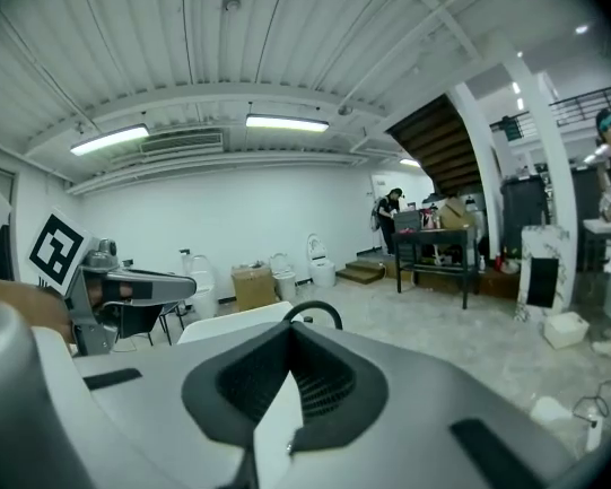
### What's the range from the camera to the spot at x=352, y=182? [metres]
About 3.976 m

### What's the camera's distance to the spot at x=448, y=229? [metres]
About 1.565 m

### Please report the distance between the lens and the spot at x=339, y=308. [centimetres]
About 215.2 cm

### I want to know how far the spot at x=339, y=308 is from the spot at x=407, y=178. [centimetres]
About 492.0 cm

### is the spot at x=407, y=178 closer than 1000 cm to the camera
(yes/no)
Yes

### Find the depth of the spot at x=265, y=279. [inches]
About 92.1 in

